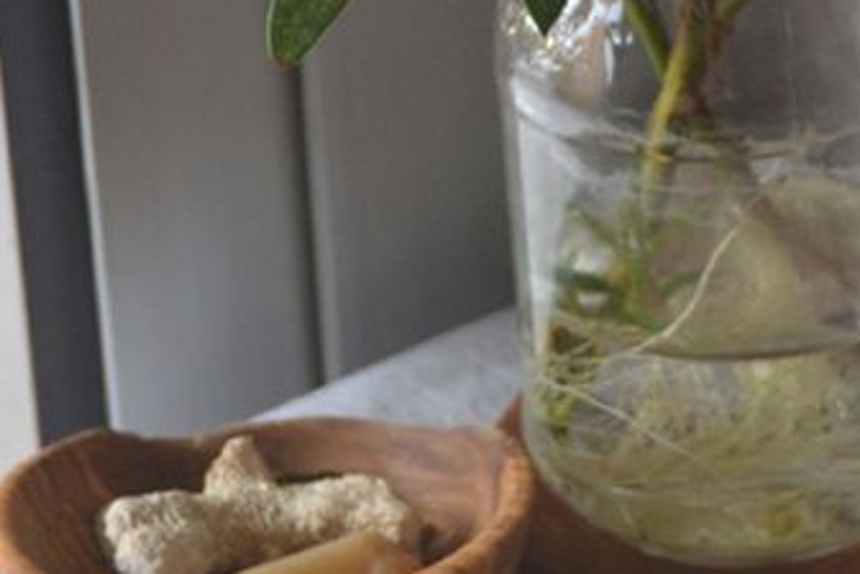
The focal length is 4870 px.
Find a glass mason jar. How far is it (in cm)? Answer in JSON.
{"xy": [740, 175], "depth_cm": 77.2}
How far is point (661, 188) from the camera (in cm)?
77.4
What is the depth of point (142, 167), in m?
0.908
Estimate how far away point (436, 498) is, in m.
0.806
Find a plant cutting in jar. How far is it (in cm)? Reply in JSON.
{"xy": [676, 24], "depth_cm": 76.9}
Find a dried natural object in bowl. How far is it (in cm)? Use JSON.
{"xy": [252, 531], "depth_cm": 78.8}
